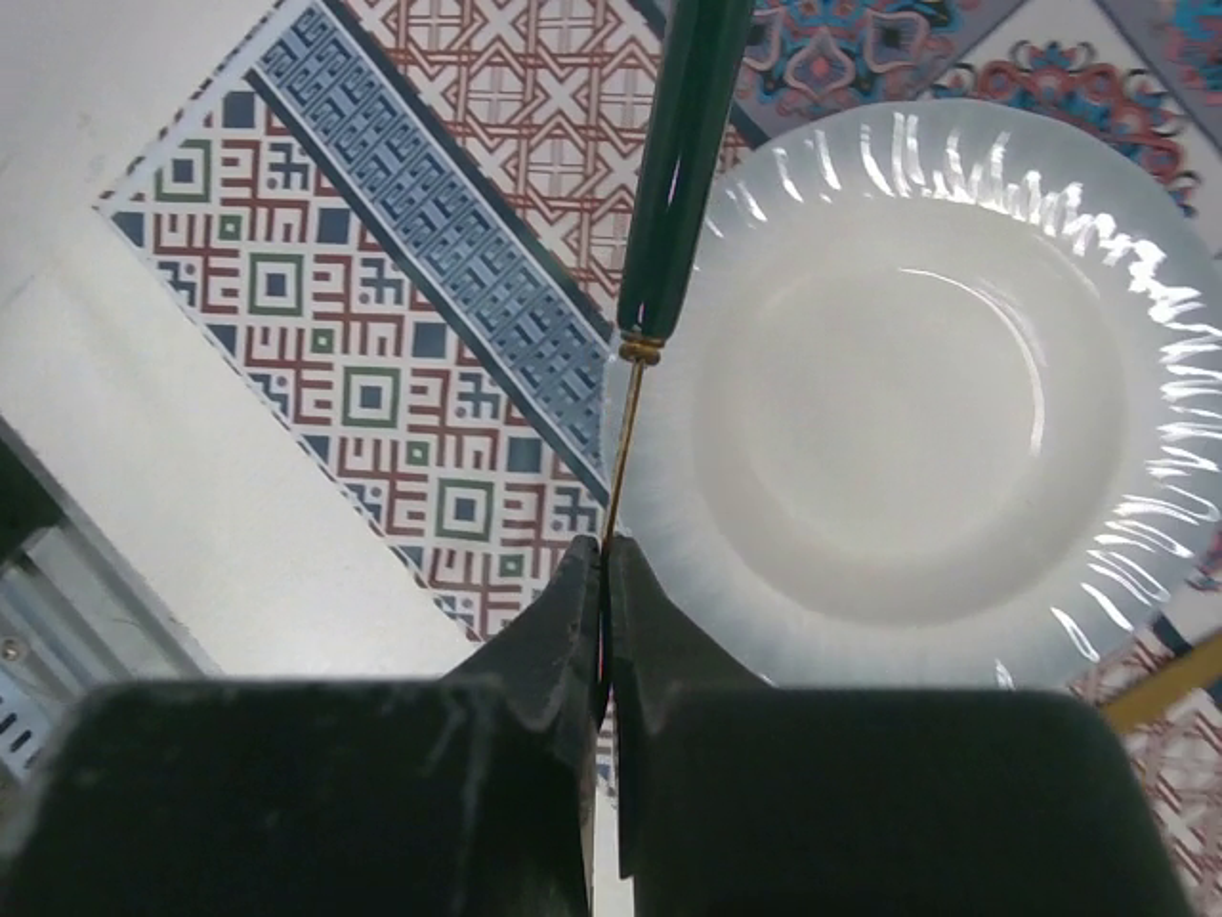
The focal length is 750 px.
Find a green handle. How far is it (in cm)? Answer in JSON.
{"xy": [707, 29], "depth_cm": 10.9}
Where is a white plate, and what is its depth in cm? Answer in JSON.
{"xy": [927, 453], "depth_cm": 28.0}
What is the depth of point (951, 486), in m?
0.280
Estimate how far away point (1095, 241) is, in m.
0.239
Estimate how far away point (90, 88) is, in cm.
31.1
